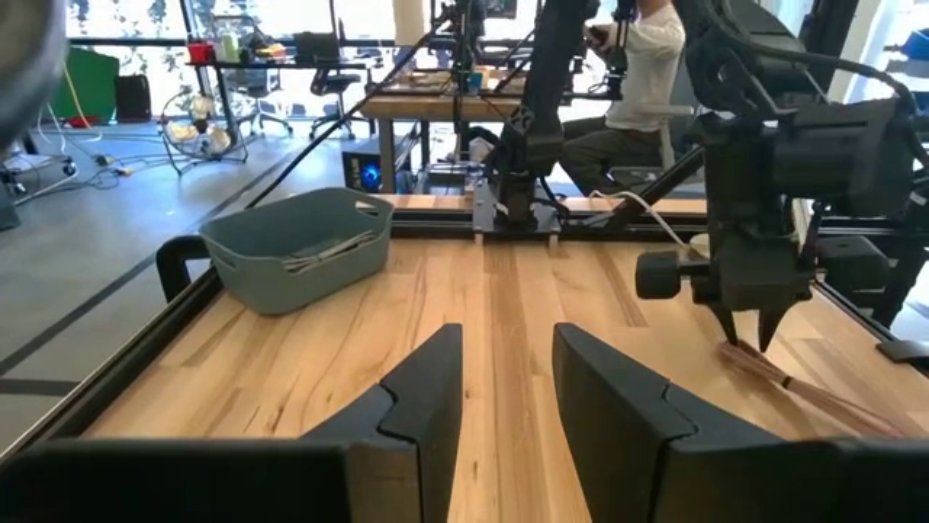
How far away from the fingertips is the teal bin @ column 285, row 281, in centimetres? 43.2 cm
